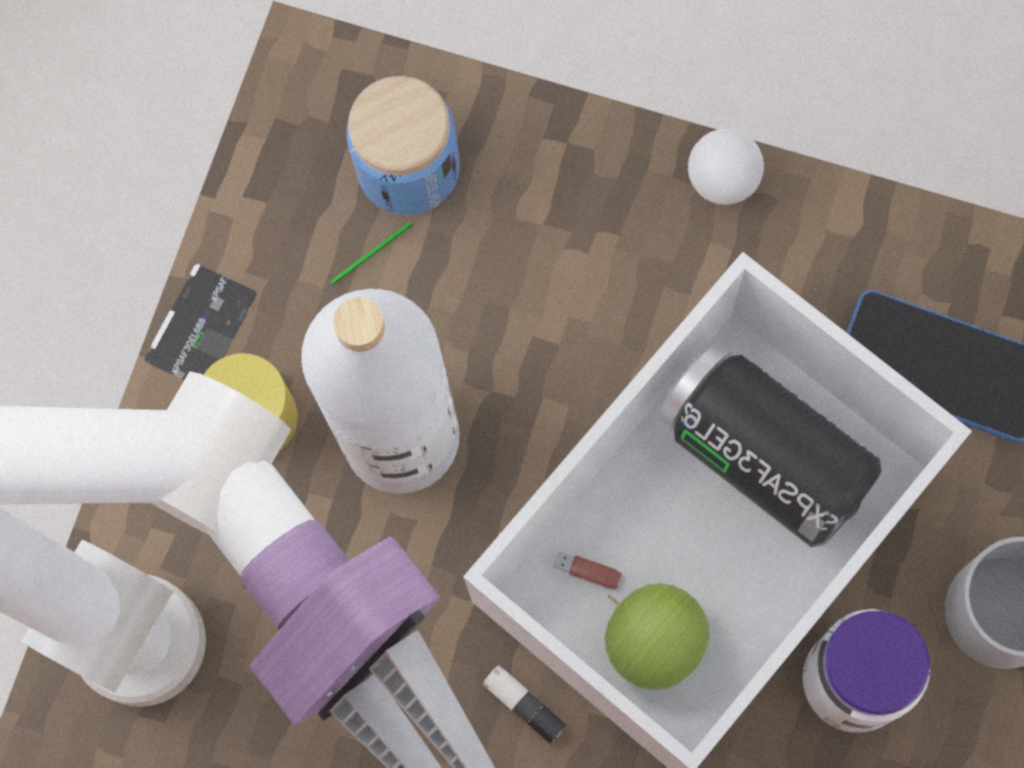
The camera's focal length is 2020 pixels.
distance the battery at (524, 704) and the card at (200, 323)
Report lengths in metres.
0.38
How long is the card from one end to the other? Report lengths in metres.
0.09
What does the jar at (403, 145) measure across? Report lengths in metres.
0.08
What depth does the camera see the card at? Report lengths in metres.
1.54
